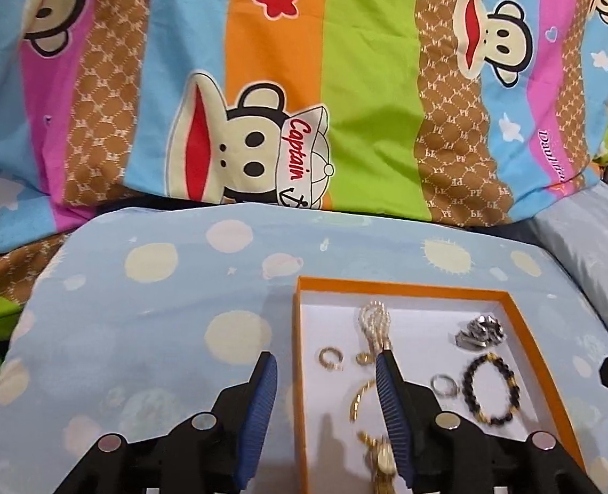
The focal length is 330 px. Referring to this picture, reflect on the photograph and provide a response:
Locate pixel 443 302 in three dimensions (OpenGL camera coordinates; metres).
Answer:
(0.125, -0.048, -0.274)

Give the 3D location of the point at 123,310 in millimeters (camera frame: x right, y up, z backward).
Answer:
(-147, -48, -234)

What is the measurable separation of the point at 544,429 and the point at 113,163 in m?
0.532

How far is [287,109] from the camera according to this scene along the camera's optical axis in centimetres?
39.8

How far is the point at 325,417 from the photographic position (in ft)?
0.636

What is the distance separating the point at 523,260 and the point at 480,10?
0.450 m

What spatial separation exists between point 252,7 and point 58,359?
0.431 m

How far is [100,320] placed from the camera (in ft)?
0.726

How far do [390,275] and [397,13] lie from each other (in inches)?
15.64

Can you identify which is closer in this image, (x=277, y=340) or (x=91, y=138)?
(x=277, y=340)

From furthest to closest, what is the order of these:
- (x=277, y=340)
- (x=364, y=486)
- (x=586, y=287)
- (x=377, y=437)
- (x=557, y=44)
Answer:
(x=557, y=44) > (x=586, y=287) > (x=277, y=340) > (x=377, y=437) > (x=364, y=486)

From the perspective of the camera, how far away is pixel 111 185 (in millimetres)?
359

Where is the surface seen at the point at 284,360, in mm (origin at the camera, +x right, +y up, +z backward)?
(-15, -81, -225)

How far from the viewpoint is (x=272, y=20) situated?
0.351m

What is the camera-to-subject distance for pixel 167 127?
0.365 m

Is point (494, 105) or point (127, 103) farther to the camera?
point (494, 105)

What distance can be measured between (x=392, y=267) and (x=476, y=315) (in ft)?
0.318

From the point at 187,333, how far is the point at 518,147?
22.90 inches

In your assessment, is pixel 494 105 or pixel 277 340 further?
pixel 494 105

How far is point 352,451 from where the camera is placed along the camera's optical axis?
0.581ft

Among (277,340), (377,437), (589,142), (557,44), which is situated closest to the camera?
(377,437)

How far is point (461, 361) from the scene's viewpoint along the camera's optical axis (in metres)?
0.240

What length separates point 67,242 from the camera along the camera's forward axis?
0.940 feet
